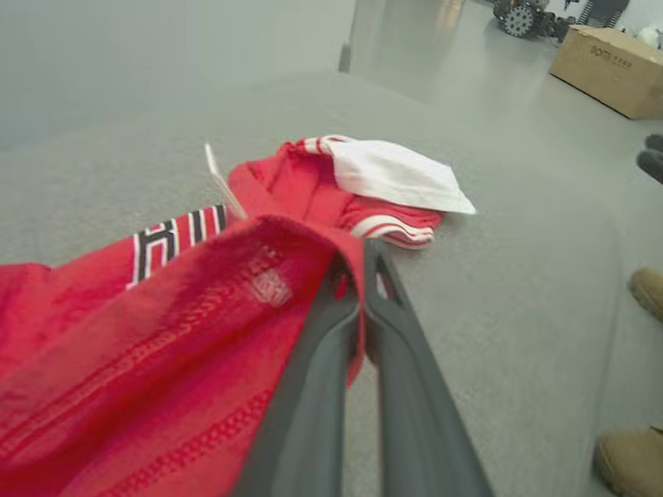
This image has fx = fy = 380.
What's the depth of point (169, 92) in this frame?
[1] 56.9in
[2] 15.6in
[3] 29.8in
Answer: [3]
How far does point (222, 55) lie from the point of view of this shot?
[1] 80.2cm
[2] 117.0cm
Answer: [1]
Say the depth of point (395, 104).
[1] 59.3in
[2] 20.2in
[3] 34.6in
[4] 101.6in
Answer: [2]
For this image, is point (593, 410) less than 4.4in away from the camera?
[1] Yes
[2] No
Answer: [2]
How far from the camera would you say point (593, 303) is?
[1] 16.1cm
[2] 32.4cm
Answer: [2]
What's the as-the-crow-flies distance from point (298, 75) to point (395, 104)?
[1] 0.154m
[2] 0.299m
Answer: [1]
